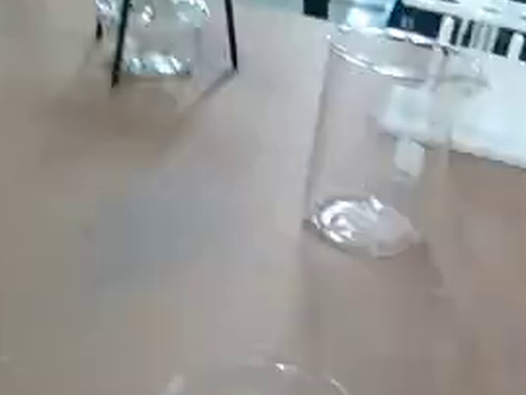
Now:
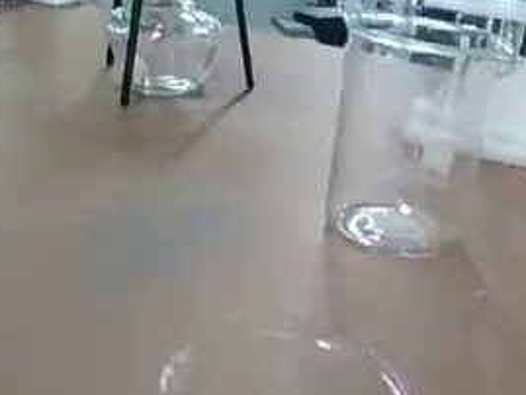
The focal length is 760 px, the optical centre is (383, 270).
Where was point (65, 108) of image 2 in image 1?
[57, 88]
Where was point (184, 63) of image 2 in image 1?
[172, 44]
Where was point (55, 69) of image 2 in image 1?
[46, 43]
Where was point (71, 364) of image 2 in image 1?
[74, 358]
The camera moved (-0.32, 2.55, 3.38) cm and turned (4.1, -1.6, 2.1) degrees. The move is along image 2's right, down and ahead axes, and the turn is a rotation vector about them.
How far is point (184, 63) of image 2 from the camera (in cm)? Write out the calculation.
Same point in image 1: (172, 44)
Lens distortion: small
Corrected for the turn = (172, 44) rotated by (-4.1, 1.6, -2.1) degrees = (191, 111)
Disparity in y = 111 - 63 = 48 px
Pixels from centre = 111 - 270 = -159 px
Depth = (focal length · move down - pixels from centre · move ahead) / disparity = (760 · 2.55 - (-159) · 3.38) / 48 = (1938 - (-537.42)) / 48 = 2475.42 / 48 = 51.6 cm
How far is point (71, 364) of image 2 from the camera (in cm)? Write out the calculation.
Same point in image 1: (74, 358)
Lens distortion: small
Corrected for the turn = (74, 358) rotated by (-4.1, 1.6, -2.1) degrees = (100, 423)
Disparity in y = 423 - 364 = 59 px
Pixels from centre = 423 - 270 = 153 px
Depth = (focal length · move down - pixels from centre · move ahead) / disparity = (760 · 2.55 - 153 · 3.38) / 59 = (1938 - 517.14) / 59 = 1420.86 / 59 = 24.1 cm
